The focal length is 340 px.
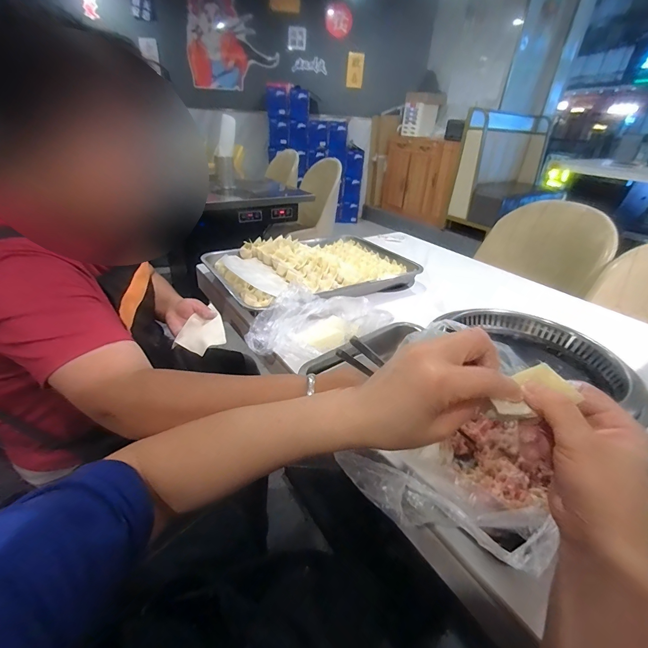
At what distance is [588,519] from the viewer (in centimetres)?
21.0

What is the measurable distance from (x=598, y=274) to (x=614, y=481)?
1.127 metres

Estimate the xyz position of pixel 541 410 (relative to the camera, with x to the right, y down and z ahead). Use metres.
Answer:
(0.154, 0.061, 0.244)

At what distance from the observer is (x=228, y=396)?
35.9cm

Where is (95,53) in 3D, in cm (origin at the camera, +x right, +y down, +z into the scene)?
(-37.5, -44.4, 56.4)

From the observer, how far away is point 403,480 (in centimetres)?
33.9

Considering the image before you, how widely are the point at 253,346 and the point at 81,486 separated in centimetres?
37.8

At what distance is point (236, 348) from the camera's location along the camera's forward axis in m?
1.028

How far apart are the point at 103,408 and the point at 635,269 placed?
133.3 centimetres

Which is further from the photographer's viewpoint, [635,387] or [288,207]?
[288,207]

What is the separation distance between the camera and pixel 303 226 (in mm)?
2102

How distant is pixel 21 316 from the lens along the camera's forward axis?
38.9cm

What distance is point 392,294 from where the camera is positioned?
842 mm

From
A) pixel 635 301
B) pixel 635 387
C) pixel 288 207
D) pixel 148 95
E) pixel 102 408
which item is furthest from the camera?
pixel 288 207

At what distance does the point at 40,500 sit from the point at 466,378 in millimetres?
293

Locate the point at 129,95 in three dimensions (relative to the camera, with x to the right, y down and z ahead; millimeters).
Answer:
(-390, -459, 691)

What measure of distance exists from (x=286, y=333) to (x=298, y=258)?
0.983 ft

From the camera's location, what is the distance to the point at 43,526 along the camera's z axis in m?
0.209

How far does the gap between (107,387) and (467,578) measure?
421mm

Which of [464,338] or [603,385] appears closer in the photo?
[464,338]

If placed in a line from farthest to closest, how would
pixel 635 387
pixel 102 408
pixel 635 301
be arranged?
pixel 635 301, pixel 635 387, pixel 102 408

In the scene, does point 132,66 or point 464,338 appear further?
point 132,66

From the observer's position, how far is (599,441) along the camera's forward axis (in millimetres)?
218
